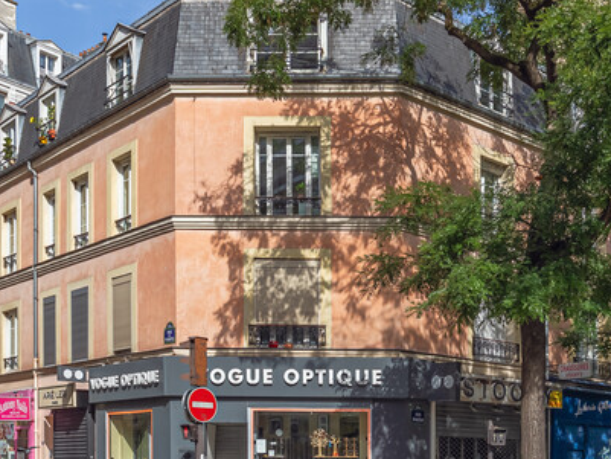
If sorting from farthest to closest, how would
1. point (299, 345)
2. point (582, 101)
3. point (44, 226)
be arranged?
point (44, 226)
point (299, 345)
point (582, 101)

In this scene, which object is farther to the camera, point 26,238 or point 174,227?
point 26,238

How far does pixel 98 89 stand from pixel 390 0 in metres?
7.84

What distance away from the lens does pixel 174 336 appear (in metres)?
24.0

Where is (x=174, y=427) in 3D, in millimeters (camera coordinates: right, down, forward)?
(-2682, 4049, 23963)

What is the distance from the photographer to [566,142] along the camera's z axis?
1792 cm

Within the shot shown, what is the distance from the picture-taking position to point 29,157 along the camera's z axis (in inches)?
1211

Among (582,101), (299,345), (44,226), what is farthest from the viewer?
(44,226)

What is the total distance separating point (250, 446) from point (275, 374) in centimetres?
153

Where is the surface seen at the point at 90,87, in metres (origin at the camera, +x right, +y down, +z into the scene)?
(-5.37, -3.55, 28.70)

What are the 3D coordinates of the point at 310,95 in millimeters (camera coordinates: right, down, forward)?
(97, -2822, 24045)

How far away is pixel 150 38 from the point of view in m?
26.3

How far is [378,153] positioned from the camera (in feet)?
77.9

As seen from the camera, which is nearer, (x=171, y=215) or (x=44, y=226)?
(x=171, y=215)

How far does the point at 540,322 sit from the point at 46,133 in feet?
53.2

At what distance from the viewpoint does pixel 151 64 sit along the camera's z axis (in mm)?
25729

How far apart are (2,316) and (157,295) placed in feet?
32.6

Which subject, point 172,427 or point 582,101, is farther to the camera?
point 172,427

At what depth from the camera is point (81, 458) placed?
2816 centimetres

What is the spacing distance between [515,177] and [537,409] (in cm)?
927

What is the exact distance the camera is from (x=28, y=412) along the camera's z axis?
3022 centimetres

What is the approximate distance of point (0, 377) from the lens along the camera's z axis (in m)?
32.7

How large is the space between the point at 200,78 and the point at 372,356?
22.4ft
